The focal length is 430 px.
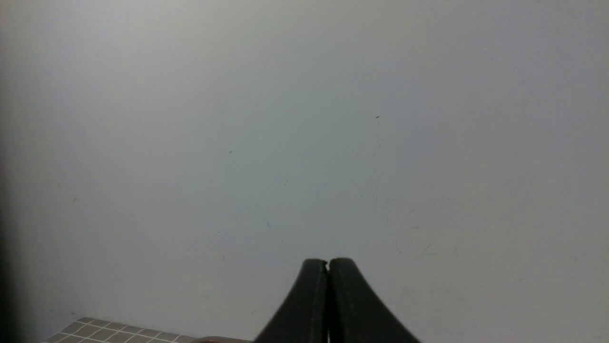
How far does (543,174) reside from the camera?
1.743ft

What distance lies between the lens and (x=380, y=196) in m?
0.62

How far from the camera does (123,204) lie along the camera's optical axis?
0.85m

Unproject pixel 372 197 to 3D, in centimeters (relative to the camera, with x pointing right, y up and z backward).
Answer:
(8.6, -2.7, -62.9)

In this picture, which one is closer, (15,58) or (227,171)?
(227,171)

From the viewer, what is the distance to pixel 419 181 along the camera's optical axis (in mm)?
596

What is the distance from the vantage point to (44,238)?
975mm

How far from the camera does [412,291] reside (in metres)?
0.64

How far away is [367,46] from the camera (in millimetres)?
588

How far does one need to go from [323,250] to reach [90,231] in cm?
53.0

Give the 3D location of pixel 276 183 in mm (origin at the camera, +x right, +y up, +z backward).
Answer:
(-60, -6, -692)

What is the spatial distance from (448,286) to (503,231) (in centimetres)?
11.1

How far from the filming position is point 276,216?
70.6cm

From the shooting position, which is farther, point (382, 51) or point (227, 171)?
point (227, 171)

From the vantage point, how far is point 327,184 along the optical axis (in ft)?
2.15

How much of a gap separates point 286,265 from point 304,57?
334 mm

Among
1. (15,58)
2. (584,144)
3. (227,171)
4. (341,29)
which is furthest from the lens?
(15,58)

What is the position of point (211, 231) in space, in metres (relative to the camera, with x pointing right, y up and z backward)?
(-0.182, -0.093, -0.771)

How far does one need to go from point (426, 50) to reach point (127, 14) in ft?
1.70

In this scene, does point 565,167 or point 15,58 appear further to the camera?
point 15,58

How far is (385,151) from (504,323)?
284mm

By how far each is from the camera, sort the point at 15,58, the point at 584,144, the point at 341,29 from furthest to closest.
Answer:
the point at 15,58 > the point at 341,29 > the point at 584,144

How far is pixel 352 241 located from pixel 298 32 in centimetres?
31.9
